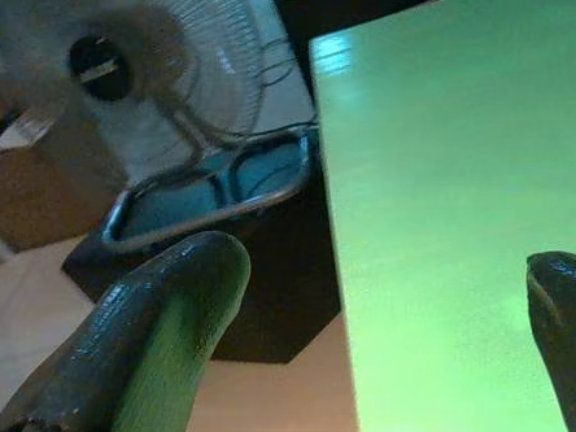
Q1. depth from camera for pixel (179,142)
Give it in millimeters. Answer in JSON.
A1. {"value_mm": 934}

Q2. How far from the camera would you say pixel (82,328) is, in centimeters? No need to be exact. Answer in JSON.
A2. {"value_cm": 7}

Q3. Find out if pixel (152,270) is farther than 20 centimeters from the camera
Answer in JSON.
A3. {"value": false}

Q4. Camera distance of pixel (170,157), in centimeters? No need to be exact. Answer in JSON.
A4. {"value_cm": 96}

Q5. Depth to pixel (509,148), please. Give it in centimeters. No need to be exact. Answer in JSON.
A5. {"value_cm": 38}

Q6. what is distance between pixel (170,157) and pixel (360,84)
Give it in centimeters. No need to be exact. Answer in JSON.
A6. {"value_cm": 51}

